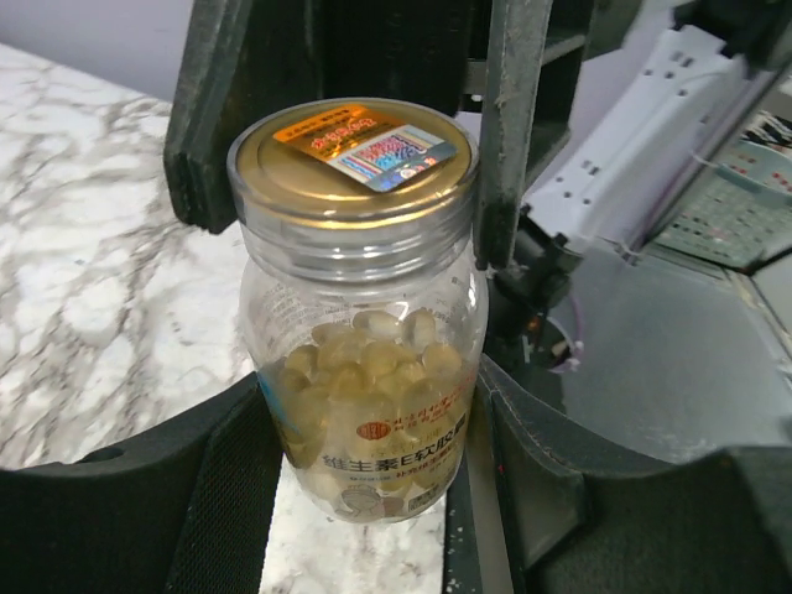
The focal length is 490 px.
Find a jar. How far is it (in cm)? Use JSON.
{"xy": [364, 300], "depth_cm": 7.9}
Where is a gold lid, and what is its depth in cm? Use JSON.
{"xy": [298, 188], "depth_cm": 6.8}
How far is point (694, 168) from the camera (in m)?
0.69
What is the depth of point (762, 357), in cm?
71.5
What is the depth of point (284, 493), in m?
0.36
